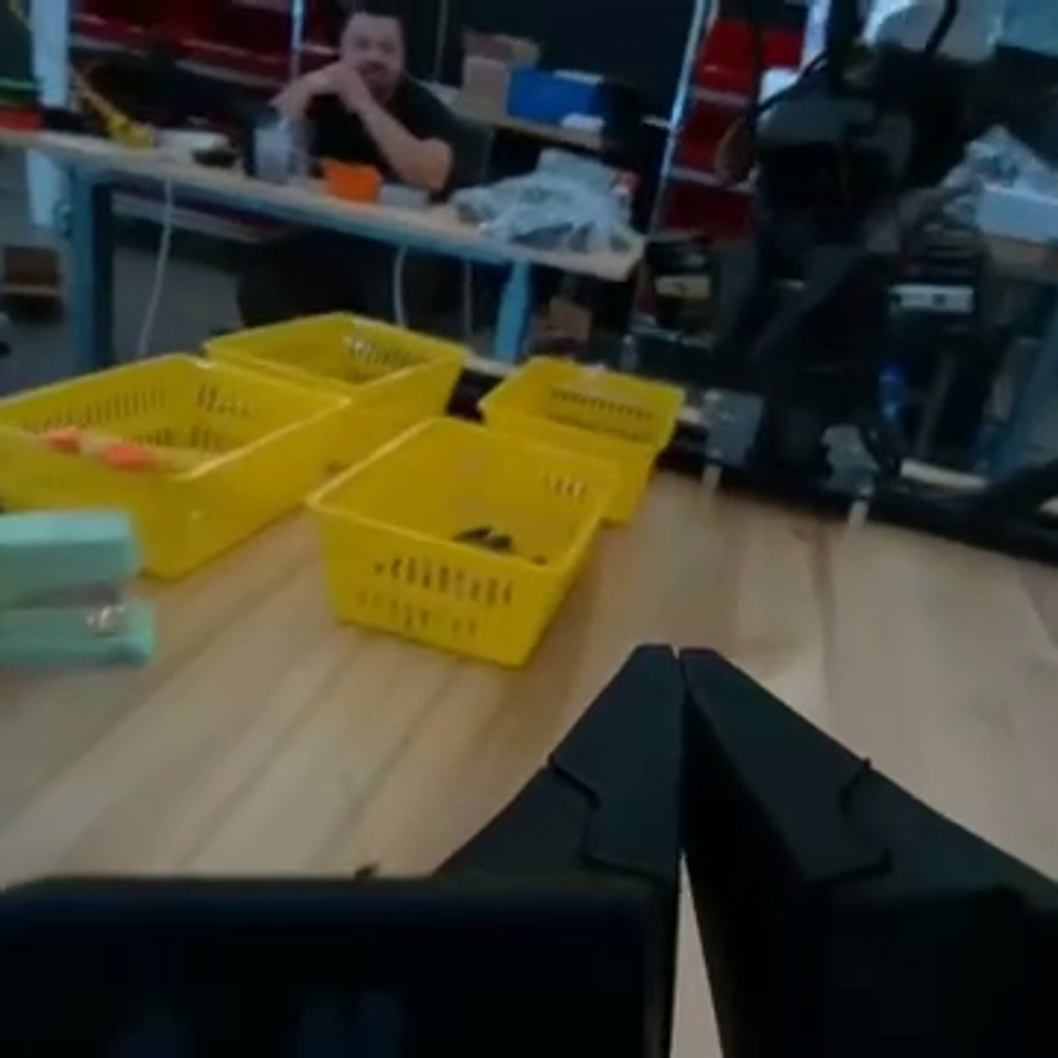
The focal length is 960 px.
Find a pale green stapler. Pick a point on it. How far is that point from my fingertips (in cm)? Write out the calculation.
Where the fingertips would meet: at (691, 704), depth ≈ 11.0 cm
Pale green stapler: at (63, 553), depth ≈ 33.9 cm
Ahead = object depth - fingertip depth = 33.9 - 11.0 = 22.9 cm
Right of the fingertips ≈ -20.3 cm
Down from the fingertips ≈ -1.3 cm
Distance = sqrt(ahead^2 + right^2 + down^2) = sqrt(22.9^2 + (-20.3)^2 + (-1.3)^2) = 30.6 cm
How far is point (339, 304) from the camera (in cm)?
257.6
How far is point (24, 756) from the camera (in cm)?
30.7
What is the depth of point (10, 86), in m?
2.288
